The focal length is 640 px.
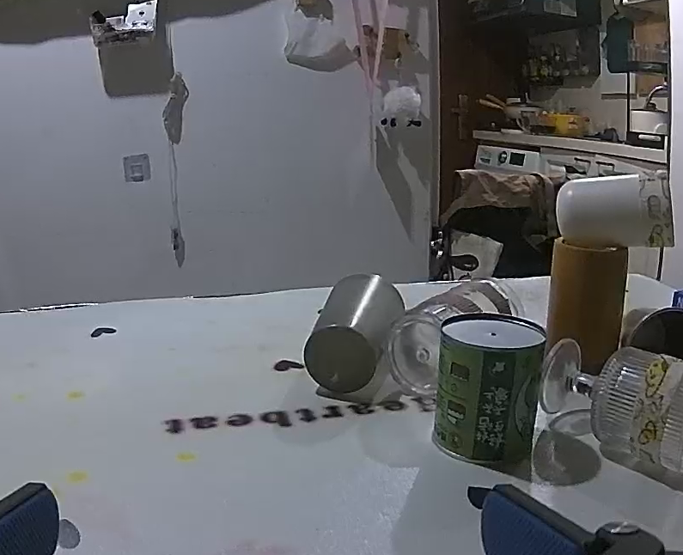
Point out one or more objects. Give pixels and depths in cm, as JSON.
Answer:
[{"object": "white table", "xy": [30, 399], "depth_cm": 46.3}]

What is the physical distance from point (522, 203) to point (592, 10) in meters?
1.938

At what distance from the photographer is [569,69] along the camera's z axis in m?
3.065

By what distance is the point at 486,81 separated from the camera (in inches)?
133.87

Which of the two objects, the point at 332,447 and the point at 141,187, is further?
the point at 141,187

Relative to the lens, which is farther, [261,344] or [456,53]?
[456,53]

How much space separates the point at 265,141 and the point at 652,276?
1.472 meters

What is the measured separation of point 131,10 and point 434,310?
0.974 m

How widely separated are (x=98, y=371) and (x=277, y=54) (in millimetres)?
904

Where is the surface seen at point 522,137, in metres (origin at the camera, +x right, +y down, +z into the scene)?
(0.856, -0.665, 2.889)

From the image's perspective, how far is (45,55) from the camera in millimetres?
1127

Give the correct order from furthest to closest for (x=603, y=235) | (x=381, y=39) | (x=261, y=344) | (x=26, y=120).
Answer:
(x=381, y=39) > (x=26, y=120) > (x=261, y=344) > (x=603, y=235)

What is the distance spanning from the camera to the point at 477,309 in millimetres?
483

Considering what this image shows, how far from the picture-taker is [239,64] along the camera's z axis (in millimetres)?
1234

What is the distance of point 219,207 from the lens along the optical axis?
1290 mm

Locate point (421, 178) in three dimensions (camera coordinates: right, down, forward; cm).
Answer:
(17.5, -21.5, 137.7)

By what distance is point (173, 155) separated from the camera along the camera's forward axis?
1.245 metres

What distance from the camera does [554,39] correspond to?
314.0 cm
